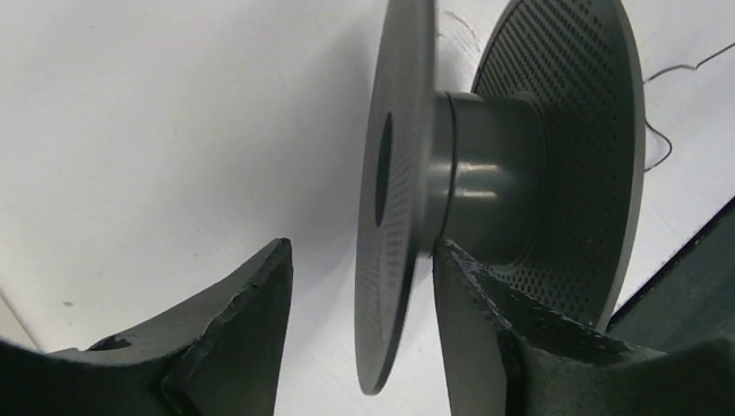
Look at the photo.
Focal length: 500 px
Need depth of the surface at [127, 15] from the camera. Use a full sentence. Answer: The surface at [127, 15] lies at roughly 31 cm from the camera.
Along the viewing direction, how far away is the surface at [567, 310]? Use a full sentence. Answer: The image puts the surface at [567, 310] at a depth of 18 cm.
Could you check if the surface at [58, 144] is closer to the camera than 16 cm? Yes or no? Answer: No
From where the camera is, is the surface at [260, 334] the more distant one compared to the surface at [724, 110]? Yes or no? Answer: No
